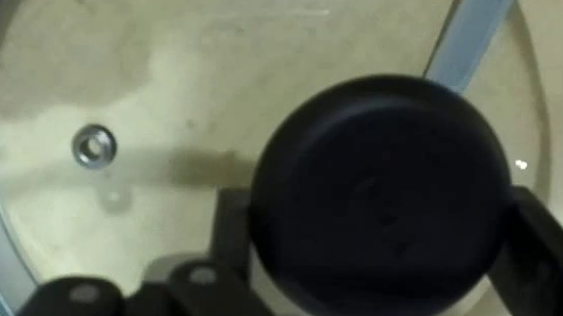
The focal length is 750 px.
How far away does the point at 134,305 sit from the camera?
0.399 ft

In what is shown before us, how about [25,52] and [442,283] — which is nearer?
[442,283]

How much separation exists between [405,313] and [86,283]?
2.75 inches

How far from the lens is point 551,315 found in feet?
0.458

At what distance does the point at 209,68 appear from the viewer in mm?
248

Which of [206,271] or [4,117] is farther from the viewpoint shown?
[4,117]

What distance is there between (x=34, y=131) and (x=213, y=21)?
0.220ft

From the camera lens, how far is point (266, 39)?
0.252 m

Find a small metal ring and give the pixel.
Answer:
(93, 147)

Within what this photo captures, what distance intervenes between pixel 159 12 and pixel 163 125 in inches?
1.46

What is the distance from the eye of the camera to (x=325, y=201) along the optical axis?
0.147m

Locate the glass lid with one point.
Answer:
(235, 47)

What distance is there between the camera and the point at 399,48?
0.273 meters

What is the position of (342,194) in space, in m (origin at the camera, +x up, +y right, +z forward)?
(-0.007, 0.012, 0.147)

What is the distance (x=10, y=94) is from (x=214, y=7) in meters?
0.070

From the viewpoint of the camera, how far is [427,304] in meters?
0.156

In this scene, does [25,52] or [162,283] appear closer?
[162,283]

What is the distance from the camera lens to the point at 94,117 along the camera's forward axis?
0.778 ft

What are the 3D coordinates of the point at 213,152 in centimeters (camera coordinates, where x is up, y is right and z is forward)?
(0.2, -2.4, 25.7)
